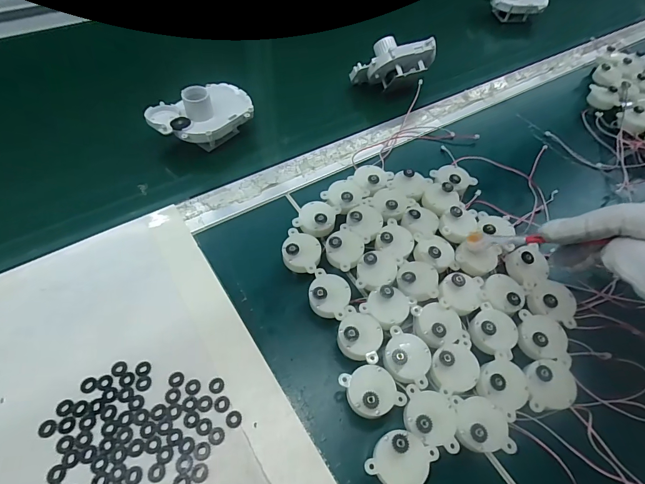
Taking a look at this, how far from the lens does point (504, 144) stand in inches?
17.26

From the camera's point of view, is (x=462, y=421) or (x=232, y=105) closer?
(x=462, y=421)

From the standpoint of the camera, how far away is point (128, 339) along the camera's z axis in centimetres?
28.2

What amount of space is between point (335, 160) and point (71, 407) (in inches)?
12.34

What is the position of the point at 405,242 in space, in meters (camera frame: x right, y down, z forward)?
(0.071, 0.001, 0.316)

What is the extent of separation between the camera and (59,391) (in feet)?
0.846

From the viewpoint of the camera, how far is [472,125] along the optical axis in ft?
1.487

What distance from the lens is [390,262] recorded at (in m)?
0.305

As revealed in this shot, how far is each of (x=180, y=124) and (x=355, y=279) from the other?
0.241 metres

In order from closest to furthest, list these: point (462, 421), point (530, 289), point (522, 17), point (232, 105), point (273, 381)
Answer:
point (462, 421)
point (273, 381)
point (530, 289)
point (232, 105)
point (522, 17)

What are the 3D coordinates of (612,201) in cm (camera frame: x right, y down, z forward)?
(30.8, -4.3, 39.5)

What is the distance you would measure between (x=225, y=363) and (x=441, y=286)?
175mm

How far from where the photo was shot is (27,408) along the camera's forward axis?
0.252m

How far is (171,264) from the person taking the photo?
0.319 metres

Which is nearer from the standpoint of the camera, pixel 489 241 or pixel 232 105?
pixel 489 241

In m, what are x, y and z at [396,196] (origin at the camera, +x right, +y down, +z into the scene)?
(0.069, -0.043, 0.347)

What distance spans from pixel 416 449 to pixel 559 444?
0.105 metres

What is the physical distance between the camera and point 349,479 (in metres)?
0.240

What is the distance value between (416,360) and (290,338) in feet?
0.314

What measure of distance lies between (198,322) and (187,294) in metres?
0.027

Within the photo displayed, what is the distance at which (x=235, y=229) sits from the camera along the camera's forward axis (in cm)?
34.9

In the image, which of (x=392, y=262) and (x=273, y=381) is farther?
(x=392, y=262)

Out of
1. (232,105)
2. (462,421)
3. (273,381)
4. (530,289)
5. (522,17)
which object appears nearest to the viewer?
(462,421)
